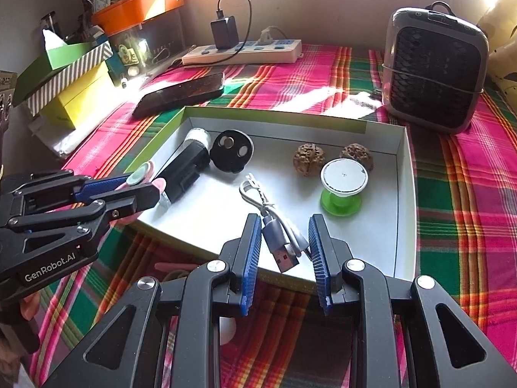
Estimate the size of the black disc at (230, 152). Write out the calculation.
Real size ≈ 4.1 cm
Edges: (224, 172), (238, 130)
Size in the image = sqrt((238 - 224)^2 + (172 - 130)^2) = 44 px
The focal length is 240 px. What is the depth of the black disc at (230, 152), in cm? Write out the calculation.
Depth = focal length * real size / size in the image = 240 * 4.1 / 44 = 22.4 cm
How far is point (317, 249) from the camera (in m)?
0.092
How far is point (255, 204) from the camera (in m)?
0.131
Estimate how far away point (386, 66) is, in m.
0.225
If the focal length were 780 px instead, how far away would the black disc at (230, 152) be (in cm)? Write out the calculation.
Depth = focal length * real size / size in the image = 780 * 4.1 / 44 = 72.7 cm
